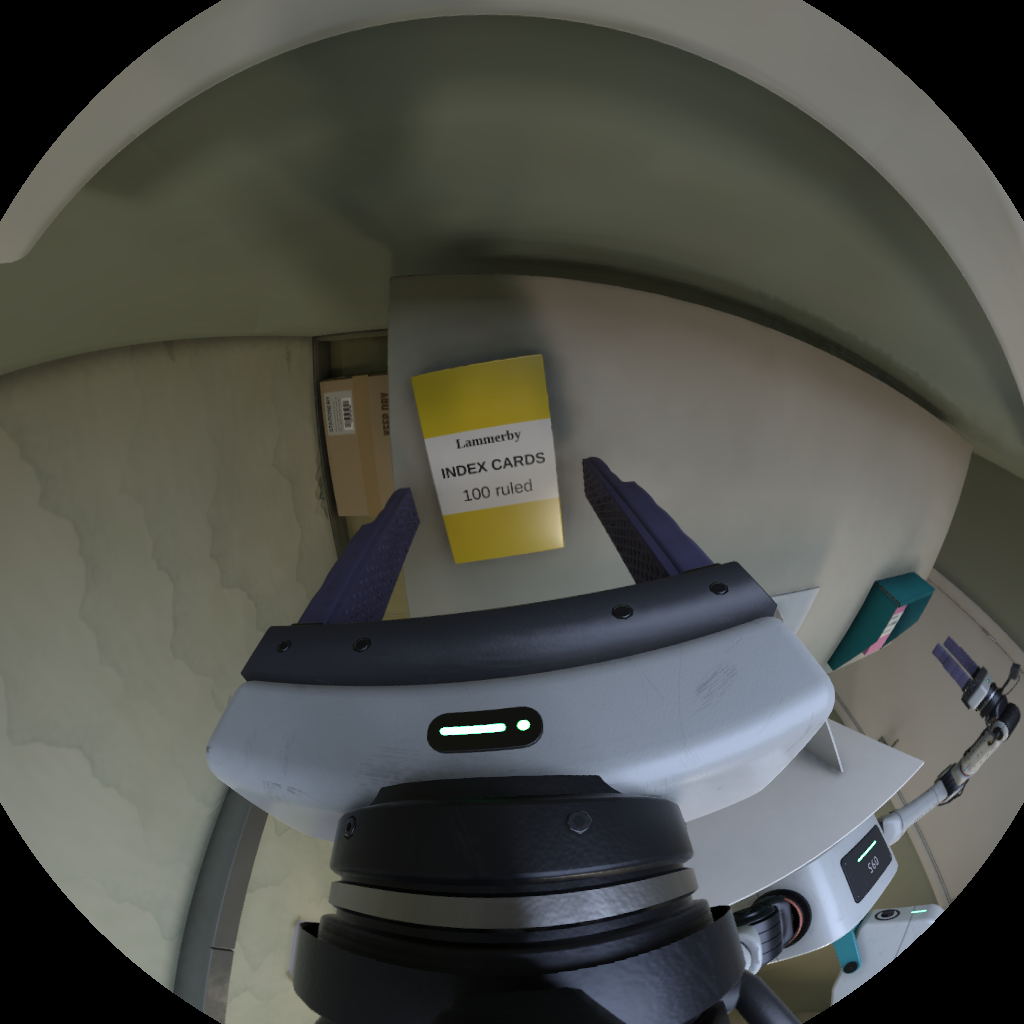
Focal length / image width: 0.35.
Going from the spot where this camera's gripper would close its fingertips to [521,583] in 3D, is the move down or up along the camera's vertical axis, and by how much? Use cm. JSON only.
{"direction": "down", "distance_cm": 7.1}

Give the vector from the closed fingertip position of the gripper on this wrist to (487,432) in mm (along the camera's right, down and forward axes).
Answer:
(-7, -35, 1)

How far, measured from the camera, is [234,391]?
0.54m

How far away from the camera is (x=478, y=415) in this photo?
0.669 ft

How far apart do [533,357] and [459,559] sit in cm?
14.2

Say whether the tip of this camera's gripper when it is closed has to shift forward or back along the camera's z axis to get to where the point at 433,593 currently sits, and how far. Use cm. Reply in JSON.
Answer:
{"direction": "forward", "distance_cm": 8.1}

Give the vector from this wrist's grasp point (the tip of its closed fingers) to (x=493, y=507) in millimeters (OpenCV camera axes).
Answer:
(-4, 9, 22)

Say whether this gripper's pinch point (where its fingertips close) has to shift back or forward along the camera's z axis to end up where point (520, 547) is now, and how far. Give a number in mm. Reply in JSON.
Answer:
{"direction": "forward", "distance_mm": 35}

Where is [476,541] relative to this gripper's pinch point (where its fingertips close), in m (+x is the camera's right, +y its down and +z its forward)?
(-0.016, 0.032, 0.032)

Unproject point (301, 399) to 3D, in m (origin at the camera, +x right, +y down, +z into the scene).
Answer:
(-0.581, -0.311, 0.827)

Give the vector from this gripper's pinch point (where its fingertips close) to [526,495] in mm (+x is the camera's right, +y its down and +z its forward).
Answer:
(17, 2, 19)

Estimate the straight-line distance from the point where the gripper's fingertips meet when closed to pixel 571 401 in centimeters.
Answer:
8.1

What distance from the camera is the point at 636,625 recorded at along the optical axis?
0.218 ft

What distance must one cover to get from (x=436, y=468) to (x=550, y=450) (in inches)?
2.81

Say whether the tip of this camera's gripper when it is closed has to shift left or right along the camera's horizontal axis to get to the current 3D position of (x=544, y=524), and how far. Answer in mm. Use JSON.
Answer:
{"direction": "right", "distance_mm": 30}

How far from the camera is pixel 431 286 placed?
0.19 metres

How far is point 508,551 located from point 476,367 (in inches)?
4.85

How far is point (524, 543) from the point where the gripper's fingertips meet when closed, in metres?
0.05

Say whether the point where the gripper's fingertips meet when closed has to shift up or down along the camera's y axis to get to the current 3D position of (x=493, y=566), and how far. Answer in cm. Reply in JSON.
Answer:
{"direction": "down", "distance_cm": 5.6}

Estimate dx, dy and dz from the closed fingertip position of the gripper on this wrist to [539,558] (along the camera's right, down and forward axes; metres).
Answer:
(0.030, 0.049, 0.070)
